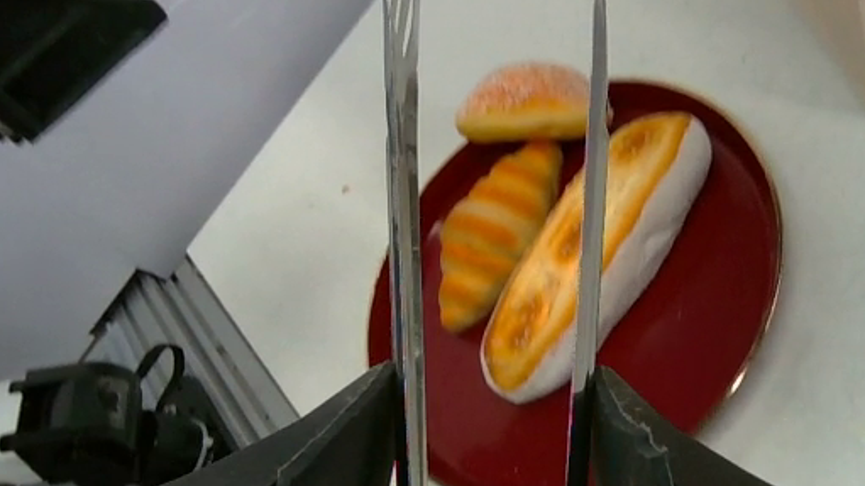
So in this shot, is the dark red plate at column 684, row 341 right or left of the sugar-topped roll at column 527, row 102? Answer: right
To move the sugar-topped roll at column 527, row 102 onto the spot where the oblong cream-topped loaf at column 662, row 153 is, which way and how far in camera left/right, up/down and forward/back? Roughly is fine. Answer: right: 0.08 metres, down: 0.04 metres, back: 0.05 metres
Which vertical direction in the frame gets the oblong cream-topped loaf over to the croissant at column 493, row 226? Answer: down
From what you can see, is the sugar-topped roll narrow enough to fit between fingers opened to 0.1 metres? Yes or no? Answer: yes
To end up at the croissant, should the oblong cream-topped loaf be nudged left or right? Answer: left
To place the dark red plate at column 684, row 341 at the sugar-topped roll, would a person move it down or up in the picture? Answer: up
